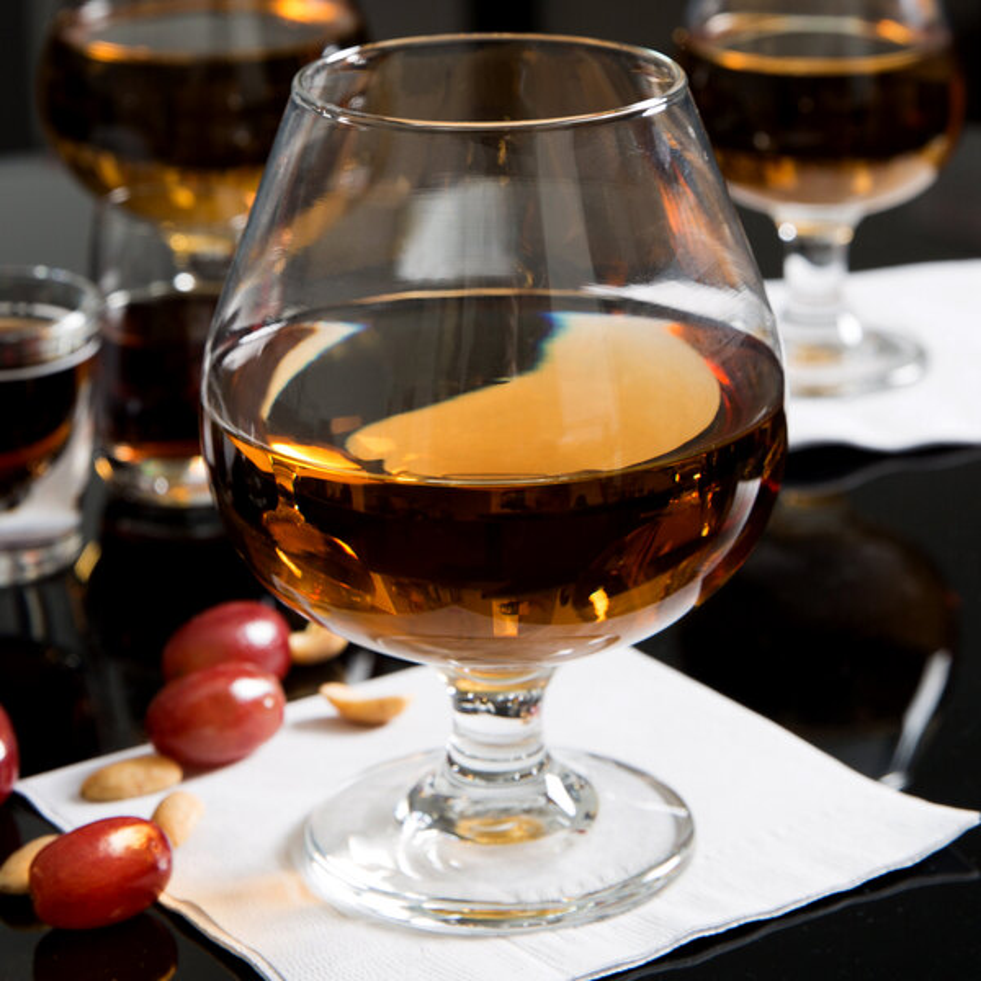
(1) Estimate the actual length of the glass rim located at (476,126).
Solution: 0.059 m
(2) how long the glass base located at (496,849) is?
Solution: 0.062 m
(3) I'd like to know the width of the red grape located at (100,873).
Solution: 0.015 m
(4) What's the end-to-end length of the red grape located at (100,873)?
Solution: 0.023 m
